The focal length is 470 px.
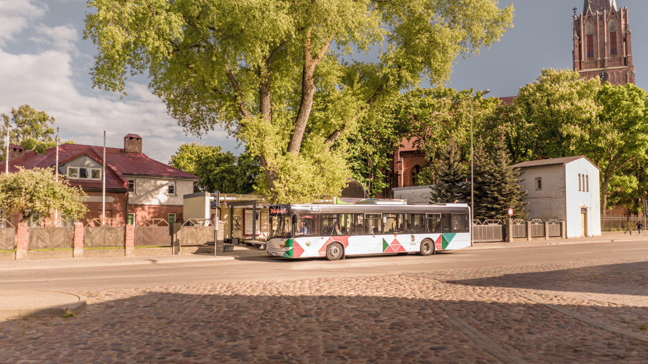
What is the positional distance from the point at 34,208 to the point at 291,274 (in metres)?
17.7

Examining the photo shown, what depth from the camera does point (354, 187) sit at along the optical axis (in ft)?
139

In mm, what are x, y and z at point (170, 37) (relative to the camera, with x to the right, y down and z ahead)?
(-6717, -6340, 20625)

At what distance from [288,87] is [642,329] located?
70.8 feet

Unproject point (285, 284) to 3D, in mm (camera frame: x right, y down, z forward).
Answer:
(-1001, 2684, 12312)

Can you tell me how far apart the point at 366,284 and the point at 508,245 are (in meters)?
23.4

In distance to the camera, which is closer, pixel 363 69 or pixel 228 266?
pixel 228 266

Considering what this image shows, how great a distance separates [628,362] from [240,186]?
47682mm

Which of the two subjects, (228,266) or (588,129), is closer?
(228,266)

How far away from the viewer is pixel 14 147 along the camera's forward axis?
44188mm

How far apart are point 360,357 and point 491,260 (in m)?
16.3

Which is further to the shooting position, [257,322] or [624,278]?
[624,278]

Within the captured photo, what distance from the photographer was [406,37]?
26.8 m

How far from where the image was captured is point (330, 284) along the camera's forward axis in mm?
12203

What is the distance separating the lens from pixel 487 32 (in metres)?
27.1

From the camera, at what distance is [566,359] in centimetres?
561

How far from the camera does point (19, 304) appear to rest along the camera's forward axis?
8.43 metres

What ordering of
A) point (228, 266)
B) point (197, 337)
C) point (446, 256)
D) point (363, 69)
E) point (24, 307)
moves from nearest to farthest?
point (197, 337)
point (24, 307)
point (228, 266)
point (446, 256)
point (363, 69)

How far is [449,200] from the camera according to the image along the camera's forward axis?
4131cm

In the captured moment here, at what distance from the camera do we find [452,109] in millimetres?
51125

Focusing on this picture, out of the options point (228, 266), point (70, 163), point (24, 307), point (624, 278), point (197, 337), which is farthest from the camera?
point (70, 163)

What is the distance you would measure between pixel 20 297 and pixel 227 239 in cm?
2177

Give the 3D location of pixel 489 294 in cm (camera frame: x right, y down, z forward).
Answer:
(364, 249, 1034)
